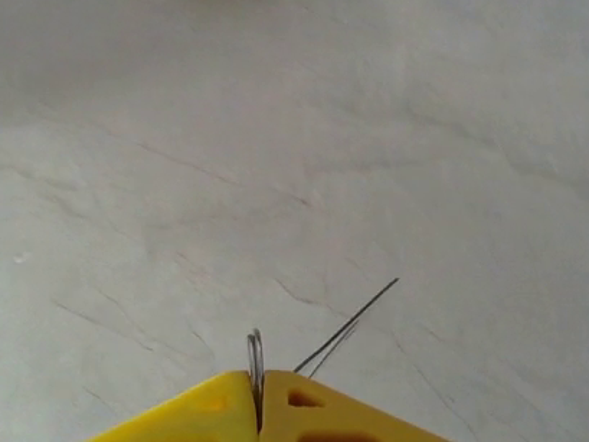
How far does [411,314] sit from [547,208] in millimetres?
97

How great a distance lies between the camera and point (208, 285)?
0.995 ft

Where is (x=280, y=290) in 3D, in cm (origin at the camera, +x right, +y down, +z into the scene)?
(-0.8, 3.7, 30.4)

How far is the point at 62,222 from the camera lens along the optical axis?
0.31 m

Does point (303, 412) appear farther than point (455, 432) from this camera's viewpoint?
No

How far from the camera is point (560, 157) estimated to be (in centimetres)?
32.6

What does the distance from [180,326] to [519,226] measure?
0.19 meters

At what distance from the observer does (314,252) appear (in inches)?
12.18

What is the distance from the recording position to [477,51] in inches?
13.37

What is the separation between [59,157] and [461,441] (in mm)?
263

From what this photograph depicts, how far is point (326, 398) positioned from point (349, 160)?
24.8cm

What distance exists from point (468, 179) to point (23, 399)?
266 mm

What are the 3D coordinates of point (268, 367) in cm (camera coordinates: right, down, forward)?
(-1.4, 7.5, 29.5)

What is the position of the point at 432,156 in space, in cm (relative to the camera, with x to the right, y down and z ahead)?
(7.7, -3.7, 32.4)

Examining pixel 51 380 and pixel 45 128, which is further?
pixel 45 128

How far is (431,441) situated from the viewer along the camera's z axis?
71 millimetres

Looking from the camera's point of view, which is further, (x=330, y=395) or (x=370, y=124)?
(x=370, y=124)

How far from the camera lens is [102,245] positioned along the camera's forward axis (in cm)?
30.6

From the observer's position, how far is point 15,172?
314mm

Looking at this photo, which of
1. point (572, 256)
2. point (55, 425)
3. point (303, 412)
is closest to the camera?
point (303, 412)

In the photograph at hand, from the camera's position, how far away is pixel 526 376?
29.9 cm

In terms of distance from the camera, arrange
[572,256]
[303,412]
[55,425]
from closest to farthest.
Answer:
[303,412], [55,425], [572,256]

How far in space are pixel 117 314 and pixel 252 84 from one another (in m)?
0.15
